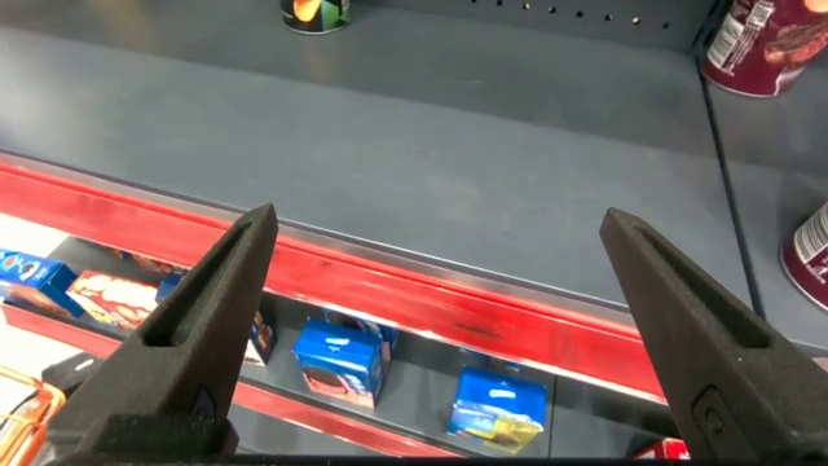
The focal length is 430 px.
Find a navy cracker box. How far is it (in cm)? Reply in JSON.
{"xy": [498, 416], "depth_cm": 41.8}
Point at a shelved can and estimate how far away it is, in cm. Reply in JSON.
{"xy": [771, 36], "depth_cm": 33.9}
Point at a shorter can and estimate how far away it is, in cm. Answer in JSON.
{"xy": [303, 21], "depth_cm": 39.8}
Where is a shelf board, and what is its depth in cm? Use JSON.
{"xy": [774, 135], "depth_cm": 35.5}
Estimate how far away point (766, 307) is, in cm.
25.1
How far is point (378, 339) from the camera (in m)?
0.48
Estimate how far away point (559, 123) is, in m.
0.35
